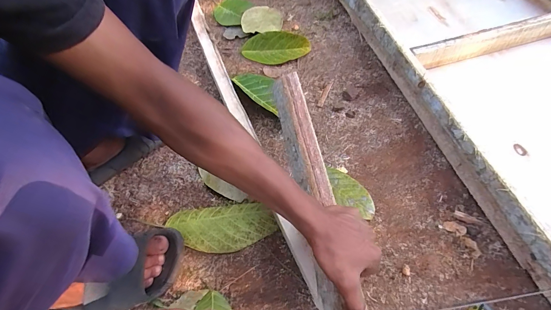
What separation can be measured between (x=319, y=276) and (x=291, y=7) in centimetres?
78.4

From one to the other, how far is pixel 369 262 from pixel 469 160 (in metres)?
0.30

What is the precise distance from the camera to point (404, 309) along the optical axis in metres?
0.44

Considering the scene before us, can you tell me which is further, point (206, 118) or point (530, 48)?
point (530, 48)

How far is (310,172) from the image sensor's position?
1.534ft

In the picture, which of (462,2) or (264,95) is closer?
(264,95)

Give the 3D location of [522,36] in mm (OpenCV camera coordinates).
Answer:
(570, -275, 679)

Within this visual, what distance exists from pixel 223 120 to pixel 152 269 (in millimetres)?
295

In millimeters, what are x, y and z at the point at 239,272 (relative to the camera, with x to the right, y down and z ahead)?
(-60, 197, 493)

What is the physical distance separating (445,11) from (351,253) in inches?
29.94

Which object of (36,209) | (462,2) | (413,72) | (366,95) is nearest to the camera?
(36,209)

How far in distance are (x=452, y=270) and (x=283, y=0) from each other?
841 millimetres

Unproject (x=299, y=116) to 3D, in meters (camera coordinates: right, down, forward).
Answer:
(0.043, -0.068, 0.519)

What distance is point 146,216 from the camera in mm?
557

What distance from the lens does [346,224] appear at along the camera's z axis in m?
0.38

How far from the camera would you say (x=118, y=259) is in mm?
349

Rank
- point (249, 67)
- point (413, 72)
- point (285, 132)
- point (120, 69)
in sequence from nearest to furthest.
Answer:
point (120, 69) < point (285, 132) < point (413, 72) < point (249, 67)

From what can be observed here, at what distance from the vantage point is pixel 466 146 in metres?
0.52

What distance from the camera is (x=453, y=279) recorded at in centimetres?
46.1

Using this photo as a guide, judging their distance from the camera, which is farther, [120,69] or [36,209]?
[120,69]

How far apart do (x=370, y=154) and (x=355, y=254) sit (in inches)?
11.42

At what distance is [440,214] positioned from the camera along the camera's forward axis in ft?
1.73

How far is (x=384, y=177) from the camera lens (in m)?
0.57
